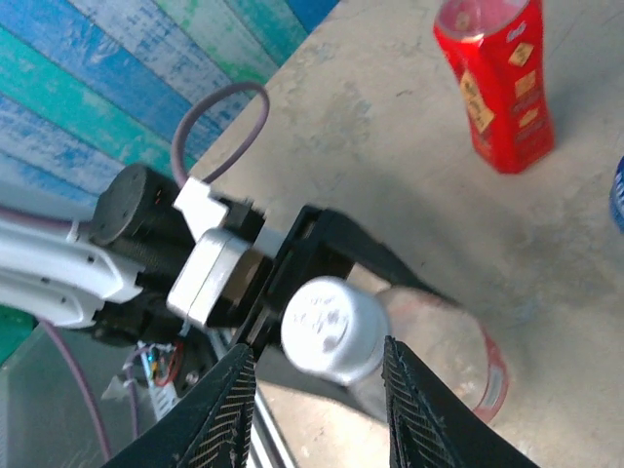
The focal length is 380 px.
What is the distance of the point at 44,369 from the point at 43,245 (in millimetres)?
575

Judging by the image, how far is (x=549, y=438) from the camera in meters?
0.28

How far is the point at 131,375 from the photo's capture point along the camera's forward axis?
1.788ft

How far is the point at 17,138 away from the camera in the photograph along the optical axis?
572 mm

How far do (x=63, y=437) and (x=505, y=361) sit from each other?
639mm

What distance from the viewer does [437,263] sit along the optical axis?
1.235 feet

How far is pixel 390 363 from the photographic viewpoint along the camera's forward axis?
0.09m

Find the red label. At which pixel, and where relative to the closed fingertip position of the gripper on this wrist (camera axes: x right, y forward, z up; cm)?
(495, 381), offset (9.1, 9.5, -4.3)

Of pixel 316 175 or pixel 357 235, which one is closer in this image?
pixel 357 235

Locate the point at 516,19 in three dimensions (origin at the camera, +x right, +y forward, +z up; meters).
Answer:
(0.126, 0.233, 0.131)

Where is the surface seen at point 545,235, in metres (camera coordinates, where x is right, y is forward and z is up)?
(0.206, 0.334, -0.003)

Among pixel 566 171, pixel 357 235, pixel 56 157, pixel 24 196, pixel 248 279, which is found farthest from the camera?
pixel 56 157

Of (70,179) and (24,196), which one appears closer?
(24,196)

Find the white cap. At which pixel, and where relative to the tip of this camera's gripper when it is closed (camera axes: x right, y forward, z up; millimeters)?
(330, 330), offset (4, 23, 2)

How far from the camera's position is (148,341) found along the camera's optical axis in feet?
1.57

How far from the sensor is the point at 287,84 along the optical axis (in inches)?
24.68

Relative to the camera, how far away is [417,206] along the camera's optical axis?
0.41 metres

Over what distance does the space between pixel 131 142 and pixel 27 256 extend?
45.6 centimetres

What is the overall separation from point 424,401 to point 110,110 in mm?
690
